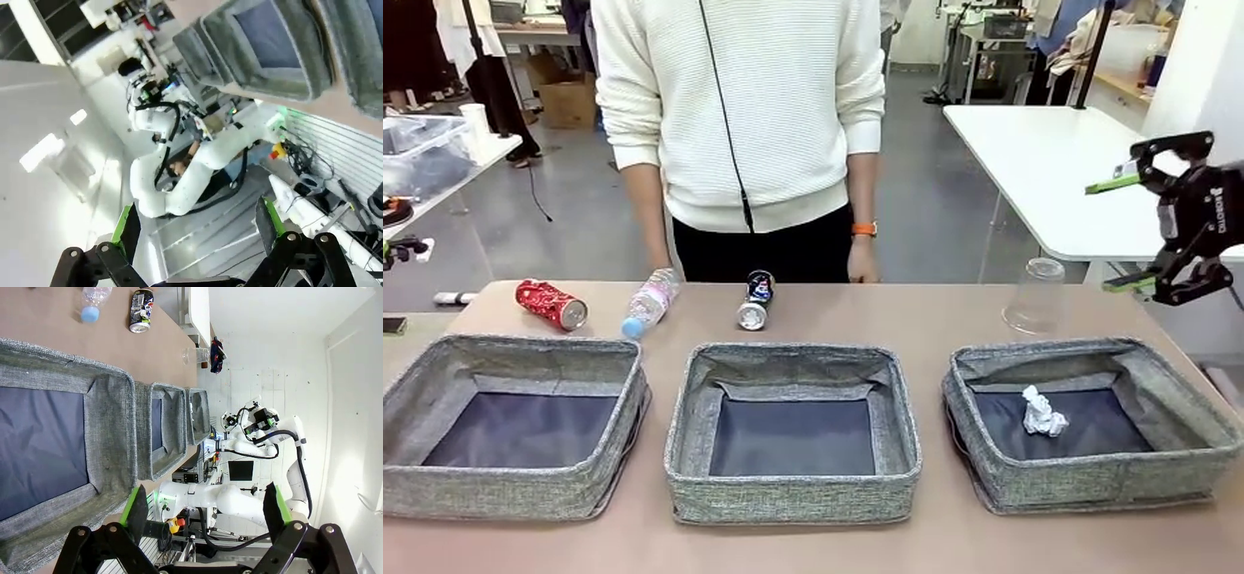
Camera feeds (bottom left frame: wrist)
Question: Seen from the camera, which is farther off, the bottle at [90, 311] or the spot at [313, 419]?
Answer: spot at [313, 419]

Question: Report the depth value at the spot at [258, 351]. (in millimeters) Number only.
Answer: 3351

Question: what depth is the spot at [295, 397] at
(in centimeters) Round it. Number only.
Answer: 332

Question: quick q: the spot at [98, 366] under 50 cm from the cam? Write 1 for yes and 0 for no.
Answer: 1

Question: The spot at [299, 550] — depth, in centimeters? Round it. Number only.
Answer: 9

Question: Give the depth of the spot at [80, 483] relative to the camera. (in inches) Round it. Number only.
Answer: 13

